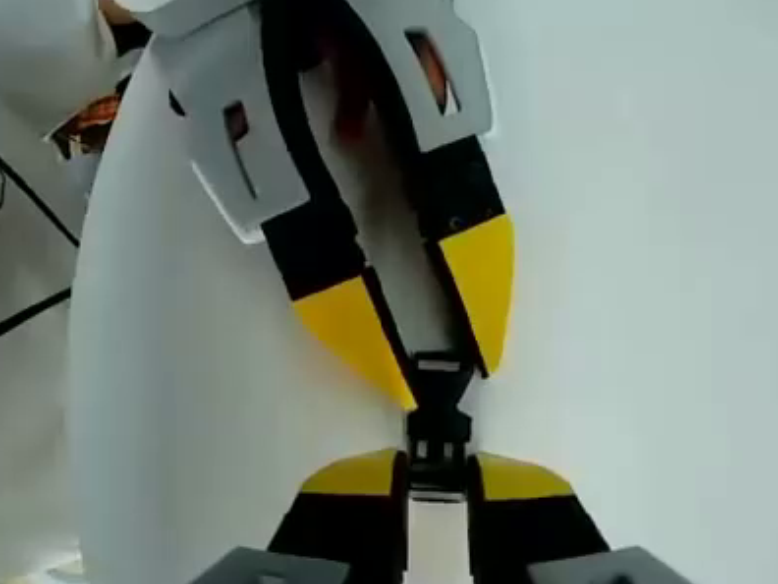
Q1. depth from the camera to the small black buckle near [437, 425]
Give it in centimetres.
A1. 13.0 cm

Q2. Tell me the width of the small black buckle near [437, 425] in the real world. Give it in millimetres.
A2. 21 mm

